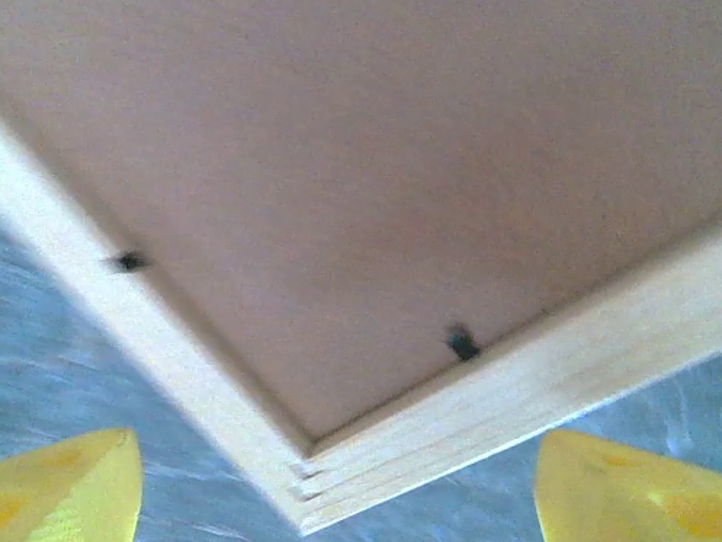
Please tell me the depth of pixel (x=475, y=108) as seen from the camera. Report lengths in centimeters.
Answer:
Looks like 11.2 centimeters.
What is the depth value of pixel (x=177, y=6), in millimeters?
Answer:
Roughly 117 millimeters from the viewpoint.
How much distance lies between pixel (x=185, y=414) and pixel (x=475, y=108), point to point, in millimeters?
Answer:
Roughly 122 millimeters.
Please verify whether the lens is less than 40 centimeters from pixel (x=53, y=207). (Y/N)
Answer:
Y
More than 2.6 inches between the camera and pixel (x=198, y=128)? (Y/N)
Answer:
Y
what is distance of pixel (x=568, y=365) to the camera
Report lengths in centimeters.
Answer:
Approximately 12.8 centimeters.
